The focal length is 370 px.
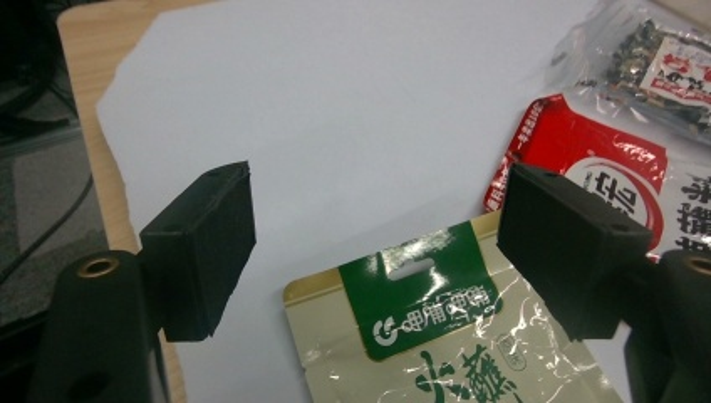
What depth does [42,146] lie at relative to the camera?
1081 millimetres

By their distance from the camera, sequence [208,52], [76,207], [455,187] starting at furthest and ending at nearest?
[76,207], [208,52], [455,187]

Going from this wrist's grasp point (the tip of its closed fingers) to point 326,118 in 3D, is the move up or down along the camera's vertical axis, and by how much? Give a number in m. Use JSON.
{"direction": "up", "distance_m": 0.055}

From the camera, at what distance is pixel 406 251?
184mm

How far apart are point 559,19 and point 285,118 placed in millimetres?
312

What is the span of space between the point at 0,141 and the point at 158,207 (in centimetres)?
129.1

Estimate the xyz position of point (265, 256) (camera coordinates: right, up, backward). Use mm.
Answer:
(-48, -29, -197)

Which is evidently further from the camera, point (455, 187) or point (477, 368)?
point (455, 187)

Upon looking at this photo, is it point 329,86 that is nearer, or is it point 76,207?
point 329,86

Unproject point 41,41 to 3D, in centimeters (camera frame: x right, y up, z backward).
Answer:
(-98.5, 50.3, -113.3)

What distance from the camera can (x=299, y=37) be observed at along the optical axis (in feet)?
1.041

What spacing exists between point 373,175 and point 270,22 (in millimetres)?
194

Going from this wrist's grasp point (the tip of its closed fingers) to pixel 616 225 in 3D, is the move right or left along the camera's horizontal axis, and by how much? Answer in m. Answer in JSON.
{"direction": "right", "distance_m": 0.049}

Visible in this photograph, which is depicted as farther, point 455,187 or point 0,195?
point 0,195

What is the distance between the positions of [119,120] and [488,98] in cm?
27.2

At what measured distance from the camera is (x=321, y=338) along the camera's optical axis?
0.554 feet

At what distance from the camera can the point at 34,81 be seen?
1.168 metres

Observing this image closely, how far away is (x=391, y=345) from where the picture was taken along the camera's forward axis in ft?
0.552

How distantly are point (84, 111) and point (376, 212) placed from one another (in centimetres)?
23.3

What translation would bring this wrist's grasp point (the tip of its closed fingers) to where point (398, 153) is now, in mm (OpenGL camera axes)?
(24, 28, -140)

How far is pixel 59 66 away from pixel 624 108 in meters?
1.574

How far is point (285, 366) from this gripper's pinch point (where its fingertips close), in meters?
0.106

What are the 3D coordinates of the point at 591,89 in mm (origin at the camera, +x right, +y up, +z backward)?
(187, 89, -287)

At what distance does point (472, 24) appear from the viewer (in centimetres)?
35.3

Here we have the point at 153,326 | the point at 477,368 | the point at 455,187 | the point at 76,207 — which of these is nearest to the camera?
the point at 153,326

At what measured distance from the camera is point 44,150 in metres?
1.074

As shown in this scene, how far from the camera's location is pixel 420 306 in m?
0.176
